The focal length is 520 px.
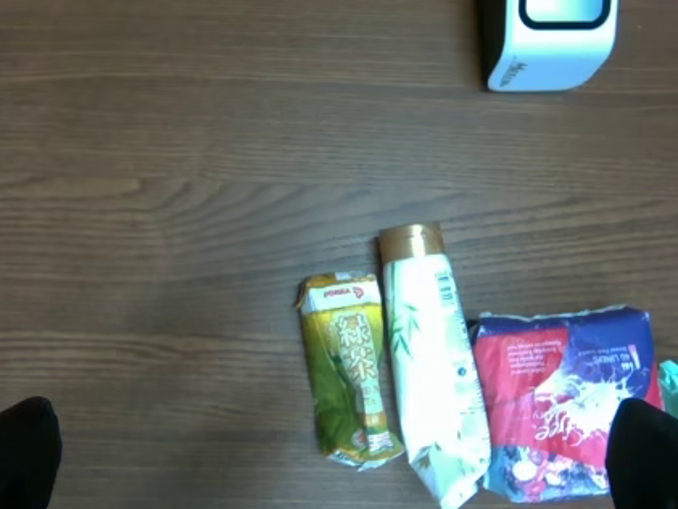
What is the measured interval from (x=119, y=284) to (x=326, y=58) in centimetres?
25.2

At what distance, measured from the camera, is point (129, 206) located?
411 mm

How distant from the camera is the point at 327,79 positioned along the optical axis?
44.1 centimetres

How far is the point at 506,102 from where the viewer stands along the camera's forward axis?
0.46 m

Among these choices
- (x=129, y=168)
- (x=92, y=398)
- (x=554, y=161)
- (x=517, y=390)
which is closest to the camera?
(x=517, y=390)

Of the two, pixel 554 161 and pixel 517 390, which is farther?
pixel 554 161

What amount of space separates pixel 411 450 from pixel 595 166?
285mm

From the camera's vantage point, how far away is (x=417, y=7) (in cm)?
45.9

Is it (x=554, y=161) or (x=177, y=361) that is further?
(x=554, y=161)

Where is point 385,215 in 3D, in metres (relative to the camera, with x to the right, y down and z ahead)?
(0.038, -0.033, 0.431)

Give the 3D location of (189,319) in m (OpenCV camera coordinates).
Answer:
(-0.116, 0.050, 0.404)

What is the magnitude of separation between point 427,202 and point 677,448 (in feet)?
1.20

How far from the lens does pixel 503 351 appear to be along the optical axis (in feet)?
1.22

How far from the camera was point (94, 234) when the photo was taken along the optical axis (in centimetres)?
40.5

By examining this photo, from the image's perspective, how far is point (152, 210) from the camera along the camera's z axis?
0.41m

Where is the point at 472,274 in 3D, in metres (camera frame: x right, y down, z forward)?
(0.109, 0.016, 0.432)

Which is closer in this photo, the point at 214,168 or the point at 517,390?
the point at 517,390

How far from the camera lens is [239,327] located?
407 mm

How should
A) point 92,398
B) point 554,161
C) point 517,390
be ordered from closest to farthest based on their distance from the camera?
1. point 517,390
2. point 92,398
3. point 554,161

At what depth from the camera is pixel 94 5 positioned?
42.9 centimetres

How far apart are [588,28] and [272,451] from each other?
0.40 m

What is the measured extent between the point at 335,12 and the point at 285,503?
1.325 ft
